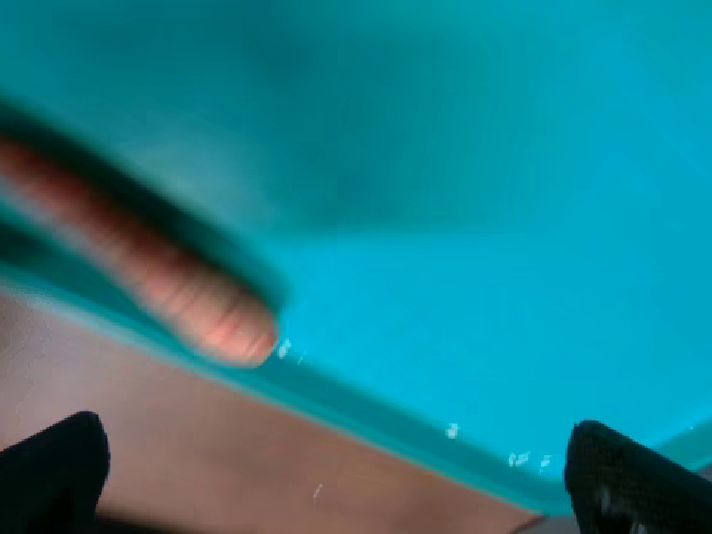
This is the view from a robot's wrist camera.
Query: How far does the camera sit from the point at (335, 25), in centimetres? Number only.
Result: 13
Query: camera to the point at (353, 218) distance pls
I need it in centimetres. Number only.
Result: 18
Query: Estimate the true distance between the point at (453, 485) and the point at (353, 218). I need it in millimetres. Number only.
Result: 215
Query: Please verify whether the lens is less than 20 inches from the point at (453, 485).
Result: Yep
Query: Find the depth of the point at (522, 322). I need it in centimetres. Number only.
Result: 22
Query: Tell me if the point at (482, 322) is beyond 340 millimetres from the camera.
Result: Nope
